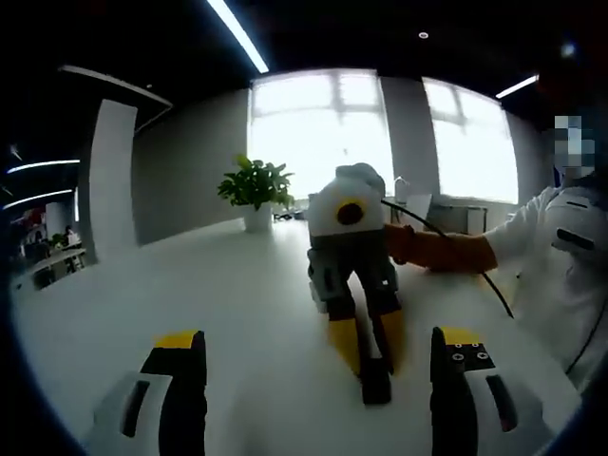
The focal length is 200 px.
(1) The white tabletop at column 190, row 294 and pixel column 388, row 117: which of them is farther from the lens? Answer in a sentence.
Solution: Of the white tabletop at column 190, row 294 and pixel column 388, row 117, the more remote from the camera is pixel column 388, row 117.
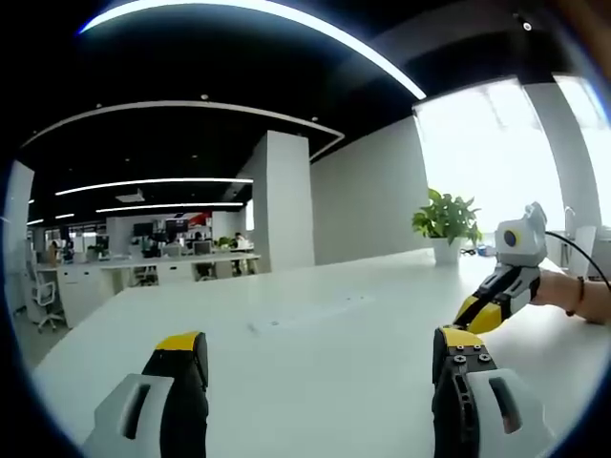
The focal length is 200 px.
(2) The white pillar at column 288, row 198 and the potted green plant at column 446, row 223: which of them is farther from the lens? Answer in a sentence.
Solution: Of the white pillar at column 288, row 198 and the potted green plant at column 446, row 223, the more remote from the camera is the white pillar.
